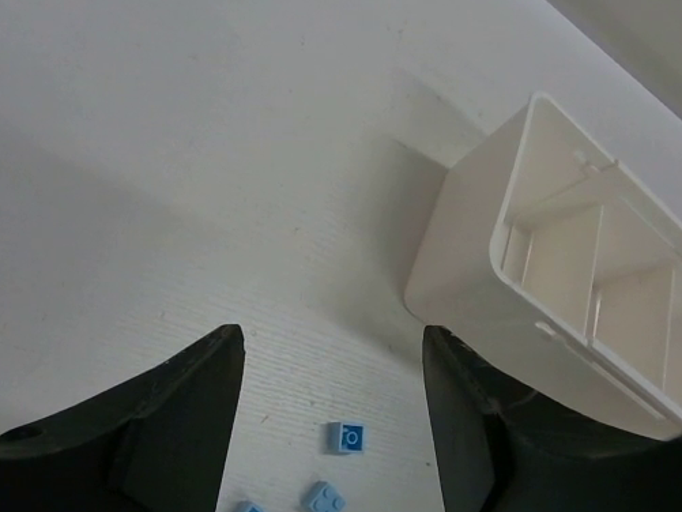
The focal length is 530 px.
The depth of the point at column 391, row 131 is 0.38m.
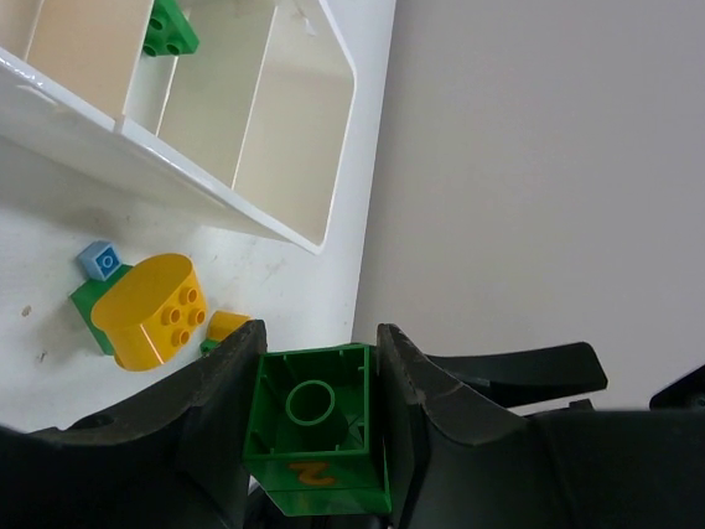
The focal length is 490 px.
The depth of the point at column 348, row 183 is 0.66m.
